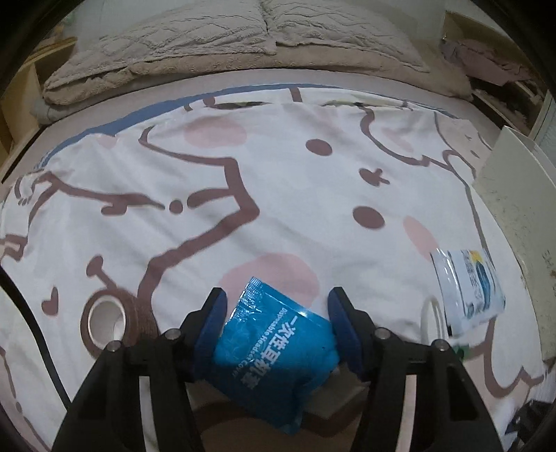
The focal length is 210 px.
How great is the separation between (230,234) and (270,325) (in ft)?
0.21

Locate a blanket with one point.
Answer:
[243,45]

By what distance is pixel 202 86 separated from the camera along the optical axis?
0.34m

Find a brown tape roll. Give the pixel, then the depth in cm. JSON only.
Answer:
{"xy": [111, 318], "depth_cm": 9.2}

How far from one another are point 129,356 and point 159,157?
0.562 feet

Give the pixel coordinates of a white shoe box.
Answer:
(517, 201)

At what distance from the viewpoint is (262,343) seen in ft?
0.31

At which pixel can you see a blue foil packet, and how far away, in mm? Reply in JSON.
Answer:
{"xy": [274, 358], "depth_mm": 92}

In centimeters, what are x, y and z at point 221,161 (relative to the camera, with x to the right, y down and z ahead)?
(-4.7, -6.6, 17.1)

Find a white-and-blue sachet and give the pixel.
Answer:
[467, 286]

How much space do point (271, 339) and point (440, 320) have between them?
0.376 feet

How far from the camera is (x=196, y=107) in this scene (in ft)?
0.64

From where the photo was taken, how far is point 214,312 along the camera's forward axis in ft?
0.31

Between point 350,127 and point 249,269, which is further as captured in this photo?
point 350,127

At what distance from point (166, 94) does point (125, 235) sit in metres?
0.37

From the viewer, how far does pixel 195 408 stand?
0.255 ft

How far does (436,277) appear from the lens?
12.2cm

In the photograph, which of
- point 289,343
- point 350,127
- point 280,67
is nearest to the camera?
point 289,343

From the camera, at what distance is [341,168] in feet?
0.57

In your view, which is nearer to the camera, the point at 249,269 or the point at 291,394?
the point at 291,394

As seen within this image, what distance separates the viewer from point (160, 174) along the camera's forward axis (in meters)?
0.16

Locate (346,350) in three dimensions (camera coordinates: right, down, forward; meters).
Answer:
(0.031, 0.050, 0.081)
